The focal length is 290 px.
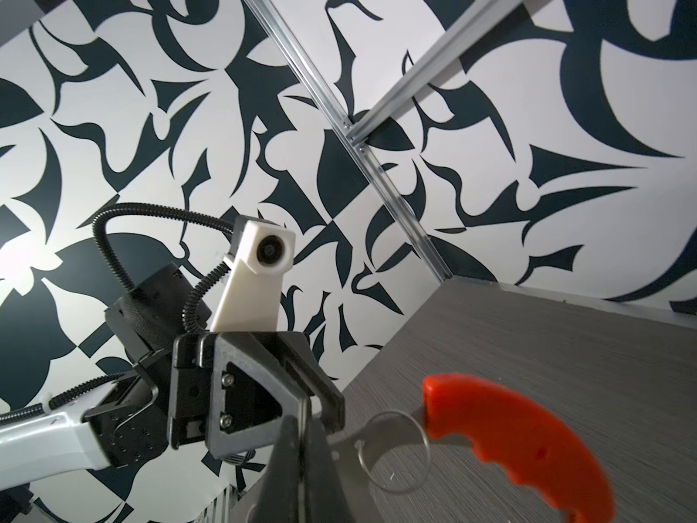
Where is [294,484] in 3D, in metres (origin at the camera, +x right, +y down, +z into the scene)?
(-0.013, 0.047, 0.064)

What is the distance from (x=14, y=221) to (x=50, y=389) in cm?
32.7

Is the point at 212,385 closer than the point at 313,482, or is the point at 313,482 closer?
the point at 313,482

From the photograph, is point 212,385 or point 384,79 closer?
point 212,385

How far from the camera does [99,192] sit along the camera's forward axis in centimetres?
53.5

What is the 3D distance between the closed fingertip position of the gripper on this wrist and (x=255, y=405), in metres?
0.092

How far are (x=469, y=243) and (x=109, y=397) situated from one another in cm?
66.1

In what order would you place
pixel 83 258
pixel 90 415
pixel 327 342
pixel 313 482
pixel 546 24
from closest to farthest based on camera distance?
pixel 313 482 < pixel 90 415 < pixel 546 24 < pixel 83 258 < pixel 327 342

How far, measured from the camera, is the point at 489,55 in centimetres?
38.9

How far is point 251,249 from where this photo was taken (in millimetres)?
186

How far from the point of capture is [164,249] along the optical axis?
1.931 ft

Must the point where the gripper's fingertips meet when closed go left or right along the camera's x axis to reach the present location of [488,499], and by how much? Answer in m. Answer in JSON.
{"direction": "right", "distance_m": 0.175}

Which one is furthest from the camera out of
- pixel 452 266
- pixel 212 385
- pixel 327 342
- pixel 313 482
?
pixel 452 266

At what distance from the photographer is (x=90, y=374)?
548 mm

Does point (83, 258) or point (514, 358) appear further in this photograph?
point (83, 258)

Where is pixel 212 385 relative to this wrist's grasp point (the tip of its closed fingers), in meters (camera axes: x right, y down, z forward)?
(-0.069, 0.020, 0.076)

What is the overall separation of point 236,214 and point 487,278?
0.588 m

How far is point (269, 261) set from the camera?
198mm

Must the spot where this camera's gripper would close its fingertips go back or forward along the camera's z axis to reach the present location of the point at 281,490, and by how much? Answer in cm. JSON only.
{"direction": "back", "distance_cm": 3.0}

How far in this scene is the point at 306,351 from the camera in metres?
0.178

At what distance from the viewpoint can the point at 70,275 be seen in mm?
524

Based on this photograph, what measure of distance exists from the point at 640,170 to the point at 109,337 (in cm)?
88.0

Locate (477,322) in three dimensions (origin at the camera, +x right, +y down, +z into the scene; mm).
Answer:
(240, 110, 597)

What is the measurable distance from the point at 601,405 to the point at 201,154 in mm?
752

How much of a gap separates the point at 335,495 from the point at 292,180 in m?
0.674

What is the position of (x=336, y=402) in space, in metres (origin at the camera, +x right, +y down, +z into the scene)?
(-0.007, 0.064, 0.142)

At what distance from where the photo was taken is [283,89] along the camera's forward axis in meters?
0.662
